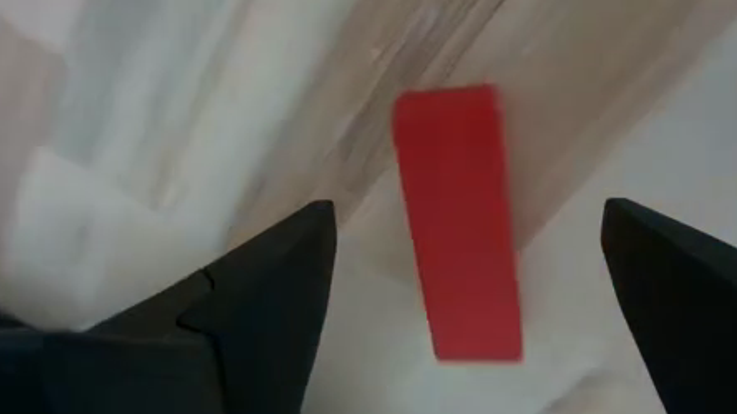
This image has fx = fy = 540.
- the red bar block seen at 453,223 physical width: 26 mm
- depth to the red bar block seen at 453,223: 134 mm
